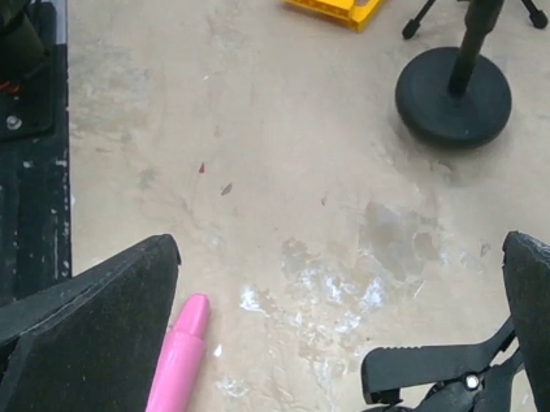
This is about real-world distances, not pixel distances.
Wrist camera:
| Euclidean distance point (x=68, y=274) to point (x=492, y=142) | 0.406 m |
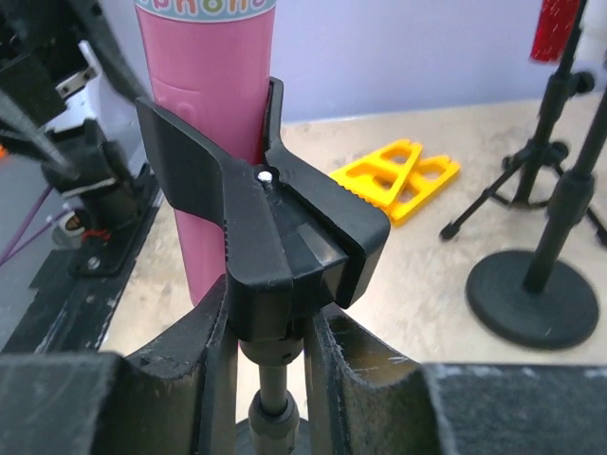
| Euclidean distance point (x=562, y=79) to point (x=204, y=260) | 0.361 m |
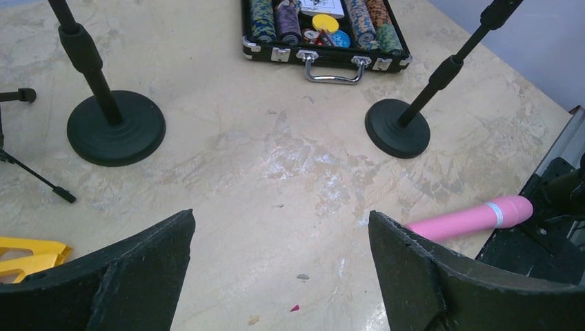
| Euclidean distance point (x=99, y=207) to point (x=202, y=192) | 0.112 m |
